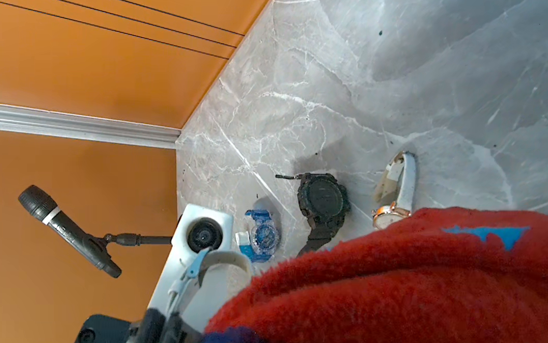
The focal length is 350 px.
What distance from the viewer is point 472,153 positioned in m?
0.27

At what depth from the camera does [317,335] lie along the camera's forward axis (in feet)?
0.28

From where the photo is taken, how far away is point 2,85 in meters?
0.68

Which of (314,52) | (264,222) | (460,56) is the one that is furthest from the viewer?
(264,222)

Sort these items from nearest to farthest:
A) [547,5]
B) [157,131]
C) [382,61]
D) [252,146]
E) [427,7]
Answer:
[547,5], [427,7], [382,61], [252,146], [157,131]

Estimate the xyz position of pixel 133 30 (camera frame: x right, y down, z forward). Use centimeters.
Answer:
(-25.7, -23.9, 60.4)

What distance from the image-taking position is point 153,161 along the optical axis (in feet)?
3.04

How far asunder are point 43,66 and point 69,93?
0.10 metres

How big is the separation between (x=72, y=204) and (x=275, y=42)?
60.6 cm

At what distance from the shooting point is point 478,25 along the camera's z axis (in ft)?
0.90

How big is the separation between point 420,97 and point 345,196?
0.11 meters

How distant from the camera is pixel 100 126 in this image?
0.86 meters

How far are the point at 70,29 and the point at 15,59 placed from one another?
0.15 metres

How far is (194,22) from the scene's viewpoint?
0.61 m

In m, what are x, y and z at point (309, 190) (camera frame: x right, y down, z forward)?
(0.033, 0.017, 0.355)

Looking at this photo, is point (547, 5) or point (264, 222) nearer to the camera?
point (547, 5)

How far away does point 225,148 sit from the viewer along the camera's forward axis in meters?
0.65

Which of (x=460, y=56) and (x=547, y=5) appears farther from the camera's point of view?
(x=460, y=56)

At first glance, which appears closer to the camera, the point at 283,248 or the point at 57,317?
the point at 283,248

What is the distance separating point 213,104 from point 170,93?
5.81 inches

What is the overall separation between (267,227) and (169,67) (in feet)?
1.39

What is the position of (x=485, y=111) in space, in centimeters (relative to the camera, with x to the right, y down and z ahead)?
(15.0, -4.1, 26.6)

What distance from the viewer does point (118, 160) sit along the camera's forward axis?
0.88 m
